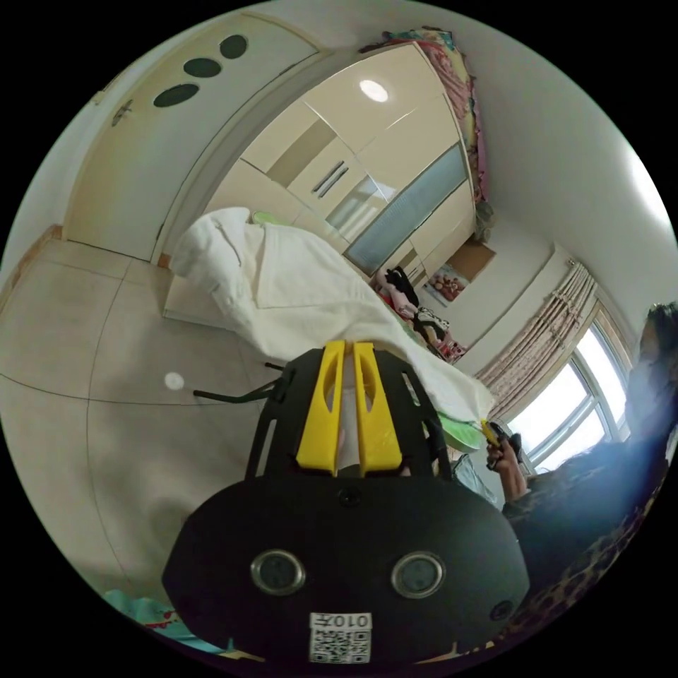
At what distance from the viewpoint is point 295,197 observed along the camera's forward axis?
0.928 metres

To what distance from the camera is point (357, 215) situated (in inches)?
48.90

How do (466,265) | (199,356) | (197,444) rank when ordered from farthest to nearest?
(466,265)
(199,356)
(197,444)

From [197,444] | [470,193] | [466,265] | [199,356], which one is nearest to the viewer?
[197,444]

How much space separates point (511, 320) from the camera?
6.904 feet

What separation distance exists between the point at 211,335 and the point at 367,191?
1.468m

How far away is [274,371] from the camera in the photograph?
1477 millimetres

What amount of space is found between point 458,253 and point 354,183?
7.801ft

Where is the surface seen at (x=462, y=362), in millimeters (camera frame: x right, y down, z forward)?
(1682, 226, 2463)

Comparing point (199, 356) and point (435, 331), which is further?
point (435, 331)

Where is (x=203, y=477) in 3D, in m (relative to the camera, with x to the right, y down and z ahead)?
(-0.600, 0.570, 0.623)

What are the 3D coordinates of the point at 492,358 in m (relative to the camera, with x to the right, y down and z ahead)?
(2.028, 0.161, 2.208)

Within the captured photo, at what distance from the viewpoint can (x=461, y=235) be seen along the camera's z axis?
2.167 m

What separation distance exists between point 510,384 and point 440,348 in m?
1.065

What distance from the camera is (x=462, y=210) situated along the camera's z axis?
69.10 inches

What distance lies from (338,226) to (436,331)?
171.5cm

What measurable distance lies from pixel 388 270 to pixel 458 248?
1494 mm

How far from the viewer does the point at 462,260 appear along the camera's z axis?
2580 mm

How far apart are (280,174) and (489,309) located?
9.601 feet

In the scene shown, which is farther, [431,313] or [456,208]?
[431,313]

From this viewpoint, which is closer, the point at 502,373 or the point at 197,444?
the point at 197,444

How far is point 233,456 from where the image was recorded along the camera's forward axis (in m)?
0.804

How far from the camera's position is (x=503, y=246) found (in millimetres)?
2217
